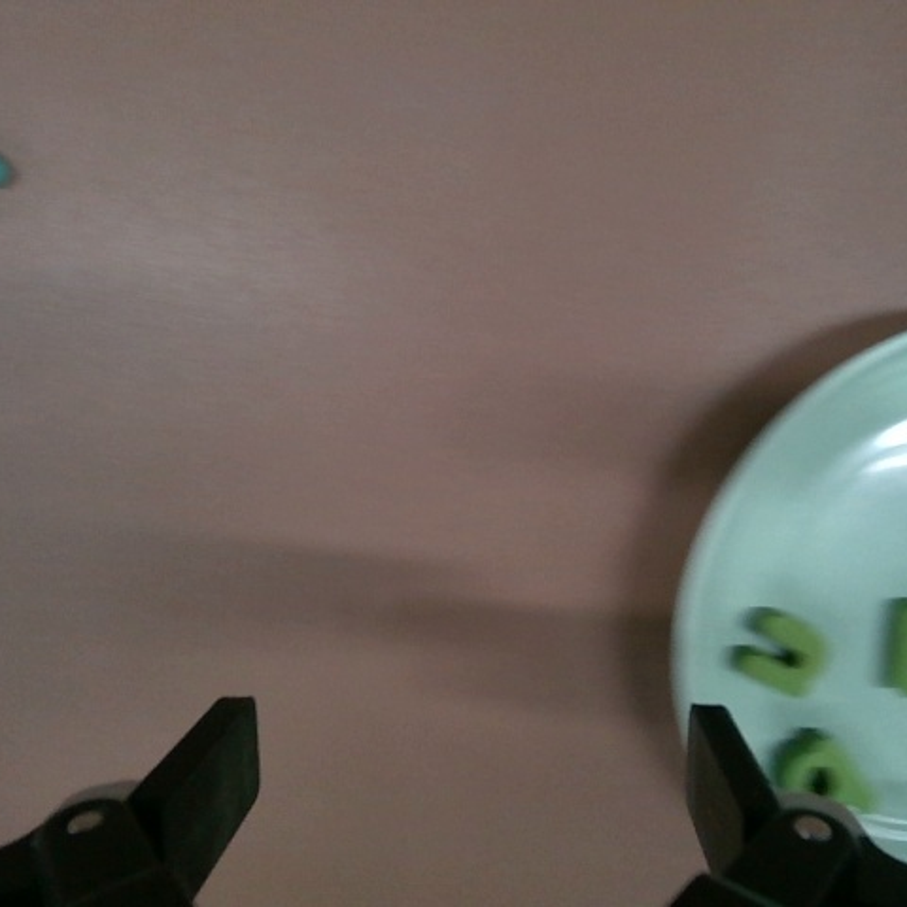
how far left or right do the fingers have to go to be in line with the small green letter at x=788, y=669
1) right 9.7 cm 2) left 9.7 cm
1
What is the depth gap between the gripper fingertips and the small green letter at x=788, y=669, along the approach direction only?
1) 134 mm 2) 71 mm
2
